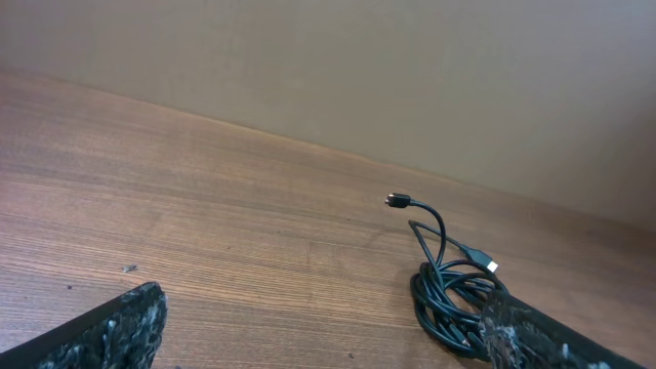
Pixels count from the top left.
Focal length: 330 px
In this image, the depth of the surface at (515, 185) is roughly seven hundred twenty-nine millimetres.
From the surface at (515, 185) to the surface at (42, 86) it is eight hundred eighty-nine millimetres.
From the camera's viewpoint, the farther of the surface at (454, 342) and the surface at (42, 86) is the surface at (42, 86).
